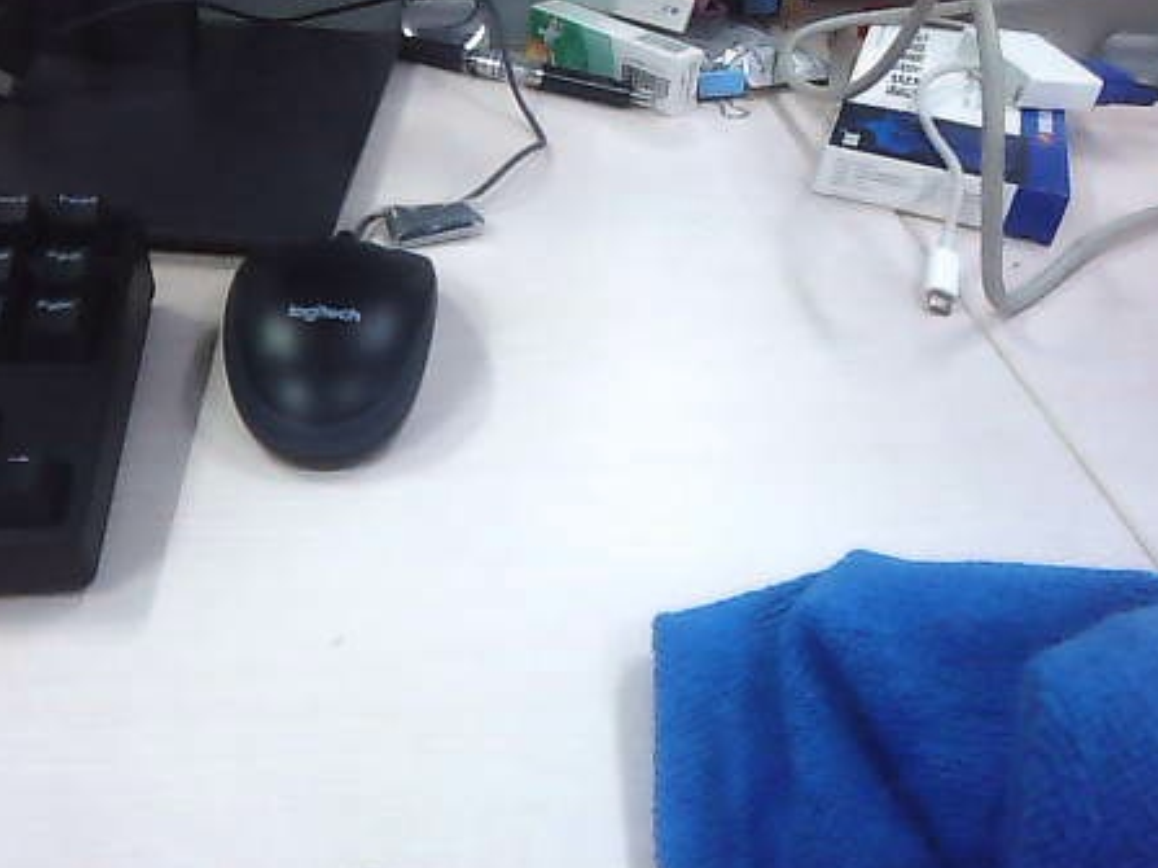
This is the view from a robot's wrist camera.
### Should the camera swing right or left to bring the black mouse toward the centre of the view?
left

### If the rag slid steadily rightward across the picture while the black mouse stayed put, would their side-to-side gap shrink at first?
no

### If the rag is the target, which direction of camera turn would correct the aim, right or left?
right

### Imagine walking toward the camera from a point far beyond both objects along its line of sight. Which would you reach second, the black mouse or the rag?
the rag

